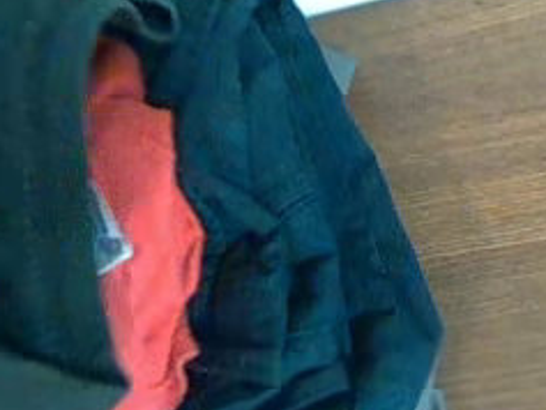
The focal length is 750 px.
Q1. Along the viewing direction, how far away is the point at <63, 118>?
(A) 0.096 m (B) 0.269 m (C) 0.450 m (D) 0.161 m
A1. (B)

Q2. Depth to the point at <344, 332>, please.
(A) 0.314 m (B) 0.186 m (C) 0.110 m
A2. (A)

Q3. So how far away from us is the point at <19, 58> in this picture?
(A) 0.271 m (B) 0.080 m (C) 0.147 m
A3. (A)

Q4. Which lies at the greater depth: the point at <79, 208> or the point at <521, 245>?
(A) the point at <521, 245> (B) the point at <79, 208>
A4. (A)

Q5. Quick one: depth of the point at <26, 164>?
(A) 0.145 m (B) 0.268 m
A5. (B)

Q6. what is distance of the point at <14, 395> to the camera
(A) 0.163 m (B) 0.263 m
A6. (B)

